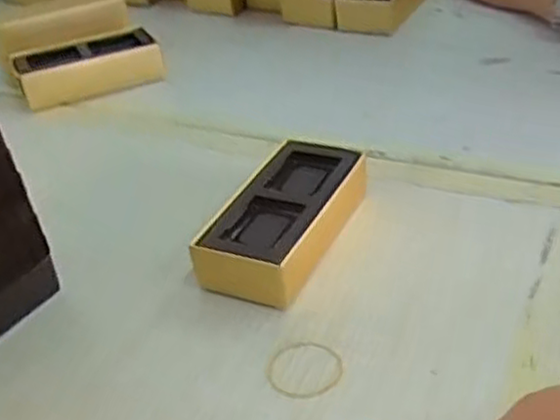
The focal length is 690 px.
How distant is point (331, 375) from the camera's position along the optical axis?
1.056 feet

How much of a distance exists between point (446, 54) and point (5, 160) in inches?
15.31

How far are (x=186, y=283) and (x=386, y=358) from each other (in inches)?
4.60

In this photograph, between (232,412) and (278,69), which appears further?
(278,69)

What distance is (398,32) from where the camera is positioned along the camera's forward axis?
0.629 meters

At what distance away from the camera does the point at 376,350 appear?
1.102 ft

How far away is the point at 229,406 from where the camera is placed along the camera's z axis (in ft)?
1.036

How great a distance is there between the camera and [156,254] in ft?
1.325

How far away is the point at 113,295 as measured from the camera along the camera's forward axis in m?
0.387

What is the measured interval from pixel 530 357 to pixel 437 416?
2.30 inches

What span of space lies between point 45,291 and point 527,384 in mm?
253

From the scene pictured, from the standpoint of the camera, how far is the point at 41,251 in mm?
379

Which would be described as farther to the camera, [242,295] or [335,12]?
[335,12]

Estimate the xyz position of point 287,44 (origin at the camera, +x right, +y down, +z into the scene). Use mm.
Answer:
(8, -156, 663)

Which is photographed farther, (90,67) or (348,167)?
(90,67)

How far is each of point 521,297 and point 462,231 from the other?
0.061 meters

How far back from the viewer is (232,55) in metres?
0.685

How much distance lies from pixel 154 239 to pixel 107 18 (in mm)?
303

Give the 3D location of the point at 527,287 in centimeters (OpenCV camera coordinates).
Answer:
(13.1, 4.1, 35.5)

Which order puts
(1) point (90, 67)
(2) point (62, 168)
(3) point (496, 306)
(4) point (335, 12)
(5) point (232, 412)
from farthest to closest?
(4) point (335, 12), (1) point (90, 67), (2) point (62, 168), (3) point (496, 306), (5) point (232, 412)

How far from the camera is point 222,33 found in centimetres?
70.1

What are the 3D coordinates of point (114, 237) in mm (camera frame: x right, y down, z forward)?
(-99, 17, 429)

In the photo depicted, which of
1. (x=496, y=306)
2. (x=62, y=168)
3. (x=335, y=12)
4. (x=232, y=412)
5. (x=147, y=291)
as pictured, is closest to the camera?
(x=232, y=412)
